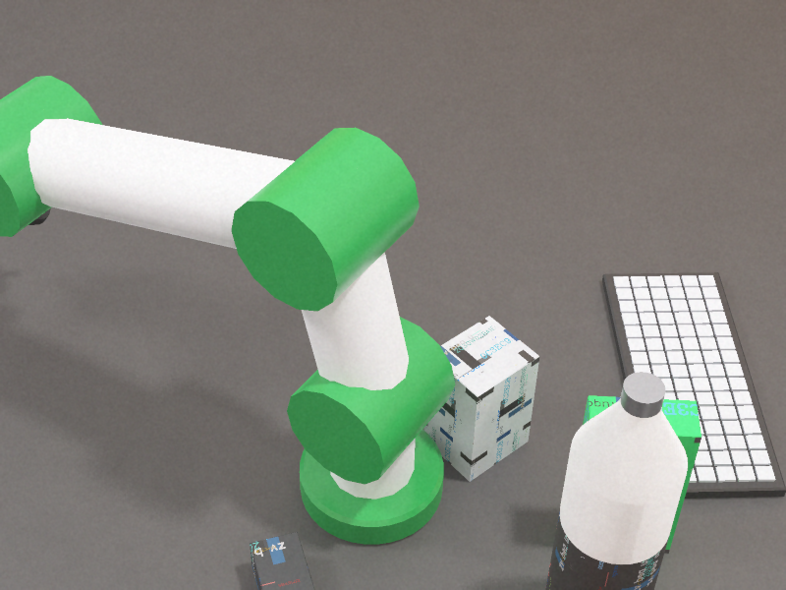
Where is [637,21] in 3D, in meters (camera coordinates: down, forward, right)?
(-0.388, 1.831, 0.346)

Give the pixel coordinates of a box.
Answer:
[485,398]

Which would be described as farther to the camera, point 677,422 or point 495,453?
point 495,453

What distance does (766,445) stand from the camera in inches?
49.77

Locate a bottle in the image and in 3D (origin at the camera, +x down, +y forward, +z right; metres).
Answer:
(619, 495), at (0.146, 0.943, 0.165)

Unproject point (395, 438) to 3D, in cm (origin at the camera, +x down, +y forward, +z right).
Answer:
(12.2, 109.8, 0.2)

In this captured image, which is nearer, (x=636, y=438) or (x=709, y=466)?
(x=636, y=438)

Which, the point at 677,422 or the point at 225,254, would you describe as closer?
the point at 677,422

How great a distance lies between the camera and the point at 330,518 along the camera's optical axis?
1.178 meters

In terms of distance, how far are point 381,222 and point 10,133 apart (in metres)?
0.349

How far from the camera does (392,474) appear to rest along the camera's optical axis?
3.832 ft

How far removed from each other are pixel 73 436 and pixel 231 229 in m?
0.373

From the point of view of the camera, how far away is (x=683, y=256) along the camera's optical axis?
1480mm

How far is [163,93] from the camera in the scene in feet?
5.544

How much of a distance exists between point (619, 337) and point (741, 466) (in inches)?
7.77

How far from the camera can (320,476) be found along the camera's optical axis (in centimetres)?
120.3

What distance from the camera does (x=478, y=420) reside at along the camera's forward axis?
1.185 m

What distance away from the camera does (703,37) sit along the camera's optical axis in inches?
70.98

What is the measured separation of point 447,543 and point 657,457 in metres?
0.315
